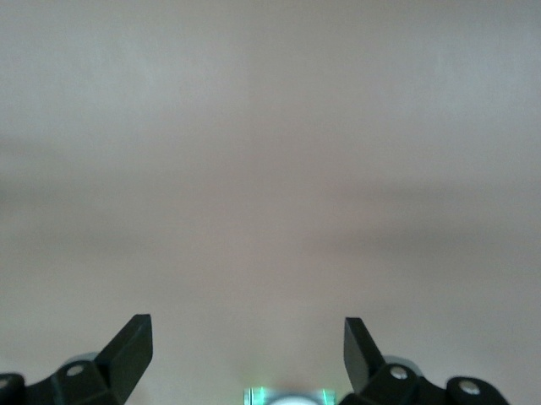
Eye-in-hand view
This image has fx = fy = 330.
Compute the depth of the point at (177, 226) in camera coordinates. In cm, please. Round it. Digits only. 60
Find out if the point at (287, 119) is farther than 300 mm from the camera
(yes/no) yes
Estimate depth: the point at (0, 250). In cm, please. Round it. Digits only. 62
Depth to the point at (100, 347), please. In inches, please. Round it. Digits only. 26
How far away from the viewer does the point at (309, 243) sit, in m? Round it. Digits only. 0.60
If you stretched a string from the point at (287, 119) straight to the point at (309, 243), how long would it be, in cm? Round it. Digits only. 22
